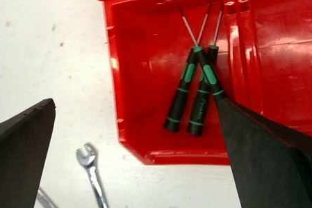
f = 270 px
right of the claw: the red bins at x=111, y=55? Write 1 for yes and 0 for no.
0

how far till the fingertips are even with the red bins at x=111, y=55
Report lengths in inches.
3.9

